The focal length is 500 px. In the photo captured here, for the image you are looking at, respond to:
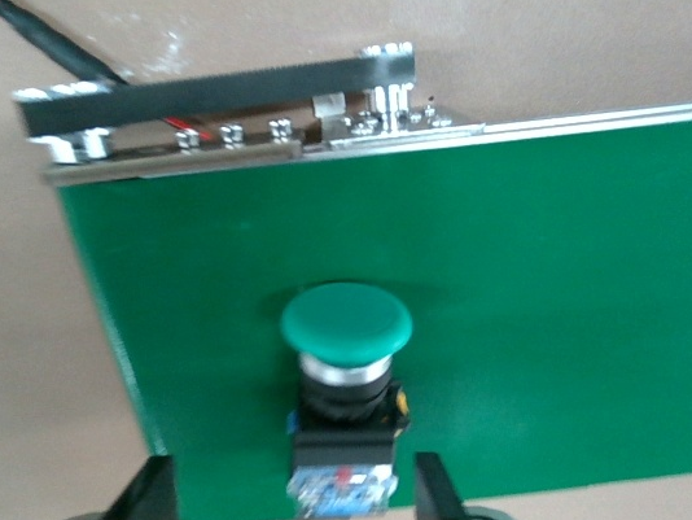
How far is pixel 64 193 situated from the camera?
151 mm

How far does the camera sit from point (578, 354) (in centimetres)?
18.4

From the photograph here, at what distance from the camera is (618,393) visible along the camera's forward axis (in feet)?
0.63

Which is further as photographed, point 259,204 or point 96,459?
point 96,459

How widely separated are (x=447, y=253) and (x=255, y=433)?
99 millimetres

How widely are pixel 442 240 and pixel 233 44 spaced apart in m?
0.11

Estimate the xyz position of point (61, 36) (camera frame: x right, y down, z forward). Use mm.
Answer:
(-110, -86, 192)

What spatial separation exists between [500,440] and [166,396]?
130mm

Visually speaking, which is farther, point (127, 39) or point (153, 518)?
point (127, 39)

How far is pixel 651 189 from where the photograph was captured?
0.16 metres

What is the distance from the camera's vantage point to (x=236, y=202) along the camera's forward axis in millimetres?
155

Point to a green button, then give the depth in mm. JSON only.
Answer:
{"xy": [347, 396], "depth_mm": 164}

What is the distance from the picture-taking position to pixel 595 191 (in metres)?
0.16

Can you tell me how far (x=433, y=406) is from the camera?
18.8 cm

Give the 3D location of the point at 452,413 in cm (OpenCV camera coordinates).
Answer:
(4.0, 5.8, 18.9)

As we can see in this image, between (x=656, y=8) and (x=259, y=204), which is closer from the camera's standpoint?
(x=259, y=204)

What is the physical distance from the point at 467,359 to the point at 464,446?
4.0 centimetres

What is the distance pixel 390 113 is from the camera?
17.4 cm
